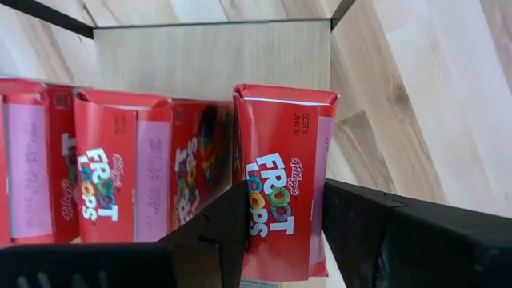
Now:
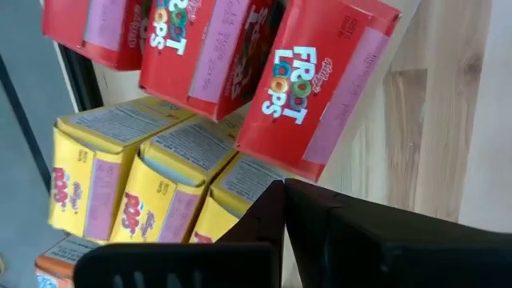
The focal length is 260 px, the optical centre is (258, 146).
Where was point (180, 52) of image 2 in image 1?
[114, 218]
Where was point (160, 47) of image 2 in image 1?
[93, 218]
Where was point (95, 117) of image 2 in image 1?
out of view
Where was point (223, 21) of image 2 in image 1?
[149, 179]
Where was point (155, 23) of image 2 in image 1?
[84, 196]
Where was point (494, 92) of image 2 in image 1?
[427, 110]
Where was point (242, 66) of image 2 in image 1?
[185, 198]
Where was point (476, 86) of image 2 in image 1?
[411, 110]
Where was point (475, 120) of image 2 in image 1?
[425, 138]
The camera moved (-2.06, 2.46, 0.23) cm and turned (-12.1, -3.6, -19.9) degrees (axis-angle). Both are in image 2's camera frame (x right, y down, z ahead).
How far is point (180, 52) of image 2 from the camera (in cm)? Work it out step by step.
Match in image 1: (114, 218)
Lens distortion: small
Without the rotation = (114, 218) rotated by (12.1, 3.6, 19.9) degrees = (131, 114)
Disparity in y = 114 - 52 = 62 px
Pixels from centre = 114 - 146 = -32 px
Depth = (focal length * move down - pixels from centre * move ahead) / disparity = (260 * 2.46 - (-32) * 0.23) / 62 = (639.6 - (-7.36)) / 62 = 646.96 / 62 = 10.4 cm
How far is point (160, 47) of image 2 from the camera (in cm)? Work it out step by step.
Match in image 1: (93, 218)
Lens distortion: small
Without the rotation = (93, 218) rotated by (12.1, 3.6, 19.9) degrees = (112, 107)
Disparity in y = 107 - 47 = 60 px
Pixels from centre = 107 - 146 = -39 px
Depth = (focal length * move down - pixels from centre * move ahead) / disparity = (260 * 2.46 - (-39) * 0.23) / 60 = (639.6 - (-8.97)) / 60 = 648.57 / 60 = 10.8 cm
